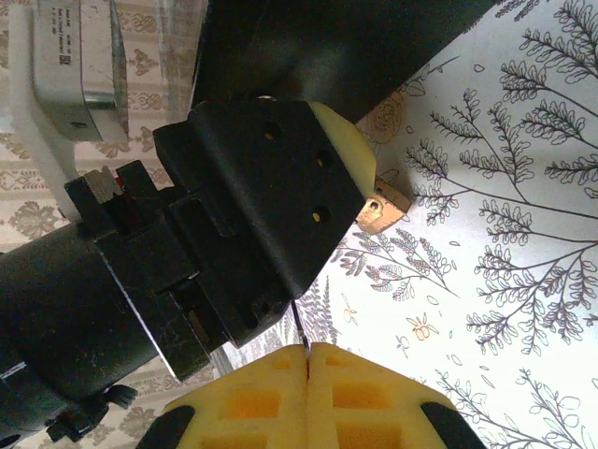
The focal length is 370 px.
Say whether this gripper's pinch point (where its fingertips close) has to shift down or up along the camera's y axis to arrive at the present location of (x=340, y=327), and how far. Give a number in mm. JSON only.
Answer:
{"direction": "down", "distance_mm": 28}

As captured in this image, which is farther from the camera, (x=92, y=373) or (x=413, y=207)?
(x=413, y=207)

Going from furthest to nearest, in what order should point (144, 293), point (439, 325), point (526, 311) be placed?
point (439, 325) > point (526, 311) > point (144, 293)

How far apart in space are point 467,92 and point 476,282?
0.066m

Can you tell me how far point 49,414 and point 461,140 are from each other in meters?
0.154

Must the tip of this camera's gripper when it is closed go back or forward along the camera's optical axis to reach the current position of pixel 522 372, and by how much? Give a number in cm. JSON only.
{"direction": "forward", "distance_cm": 2.0}

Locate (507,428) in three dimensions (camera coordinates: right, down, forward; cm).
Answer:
(6.9, 6.8, 12.0)

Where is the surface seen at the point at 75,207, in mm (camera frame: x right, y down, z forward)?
(-63, -5, 101)

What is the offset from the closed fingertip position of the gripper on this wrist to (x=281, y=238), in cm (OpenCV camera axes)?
(-0.7, -3.2, 0.7)

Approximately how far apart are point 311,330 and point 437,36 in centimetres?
20.5

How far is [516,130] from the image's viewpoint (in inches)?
4.29

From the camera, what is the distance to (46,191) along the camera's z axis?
64.4 cm

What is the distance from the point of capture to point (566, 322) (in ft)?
0.328

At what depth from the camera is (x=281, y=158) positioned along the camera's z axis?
0.347 ft

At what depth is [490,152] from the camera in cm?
11.8

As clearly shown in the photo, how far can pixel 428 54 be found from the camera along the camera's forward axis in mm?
134

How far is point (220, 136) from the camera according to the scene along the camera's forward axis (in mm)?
100

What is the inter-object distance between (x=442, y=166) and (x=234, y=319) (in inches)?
3.71

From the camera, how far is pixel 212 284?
97 millimetres

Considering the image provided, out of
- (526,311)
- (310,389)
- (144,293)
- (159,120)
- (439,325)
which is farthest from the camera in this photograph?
(159,120)

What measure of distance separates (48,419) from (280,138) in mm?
104

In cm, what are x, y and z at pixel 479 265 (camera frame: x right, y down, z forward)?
(6.2, 1.4, 12.5)

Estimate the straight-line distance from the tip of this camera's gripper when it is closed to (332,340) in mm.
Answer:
152

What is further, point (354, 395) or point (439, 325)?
point (439, 325)

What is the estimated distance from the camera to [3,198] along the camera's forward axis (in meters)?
0.620

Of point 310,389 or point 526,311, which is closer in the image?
point 310,389

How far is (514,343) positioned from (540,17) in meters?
0.097
